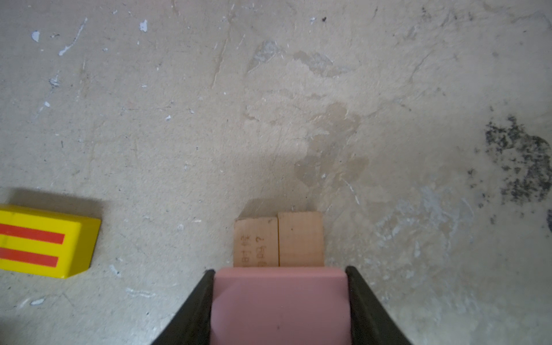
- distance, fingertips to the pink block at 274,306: 2 centimetres.
